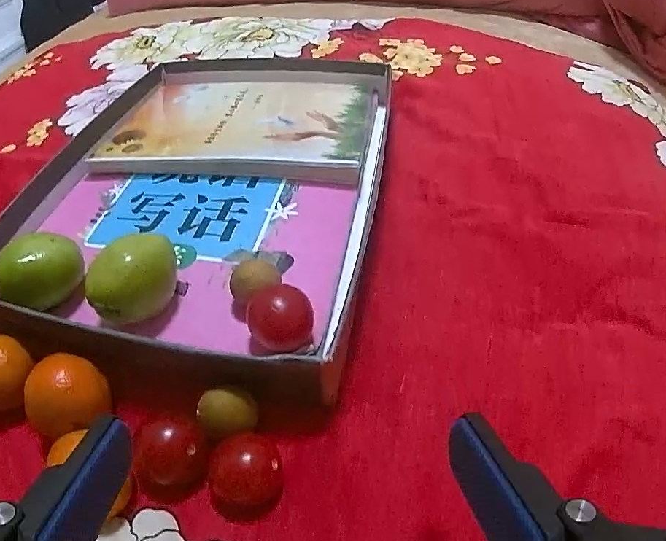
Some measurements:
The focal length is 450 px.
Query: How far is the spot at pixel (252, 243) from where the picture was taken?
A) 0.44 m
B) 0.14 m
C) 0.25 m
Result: C
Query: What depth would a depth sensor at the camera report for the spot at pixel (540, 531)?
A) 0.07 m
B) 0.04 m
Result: A
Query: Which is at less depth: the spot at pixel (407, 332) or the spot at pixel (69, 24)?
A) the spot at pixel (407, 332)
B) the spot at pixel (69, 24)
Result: A
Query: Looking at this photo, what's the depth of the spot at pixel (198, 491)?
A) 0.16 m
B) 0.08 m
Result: A
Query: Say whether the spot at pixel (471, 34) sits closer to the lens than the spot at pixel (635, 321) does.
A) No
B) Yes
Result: A
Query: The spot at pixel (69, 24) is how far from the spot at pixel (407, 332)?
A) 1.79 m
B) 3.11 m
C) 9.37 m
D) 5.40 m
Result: A
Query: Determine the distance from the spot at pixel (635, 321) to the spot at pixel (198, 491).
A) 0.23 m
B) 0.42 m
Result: A
